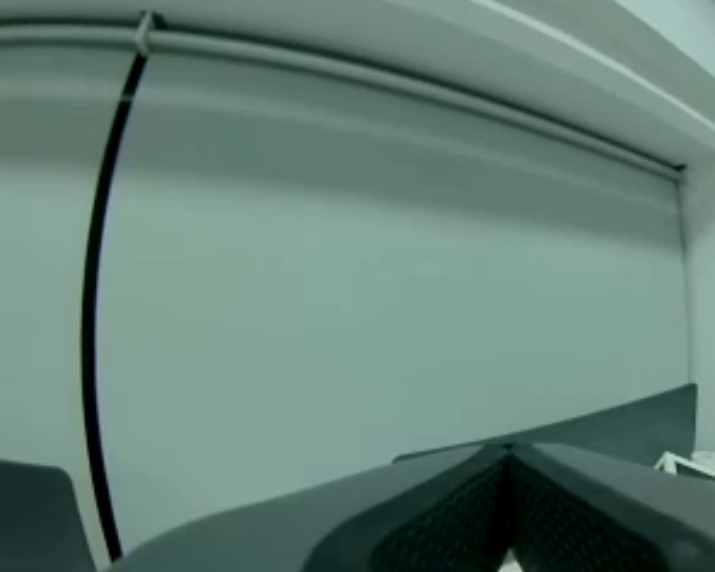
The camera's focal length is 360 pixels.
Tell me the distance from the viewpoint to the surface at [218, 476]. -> 687 mm
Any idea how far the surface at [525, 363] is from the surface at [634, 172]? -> 805 mm
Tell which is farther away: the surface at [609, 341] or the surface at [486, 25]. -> the surface at [609, 341]
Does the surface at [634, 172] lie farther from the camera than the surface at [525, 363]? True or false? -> true
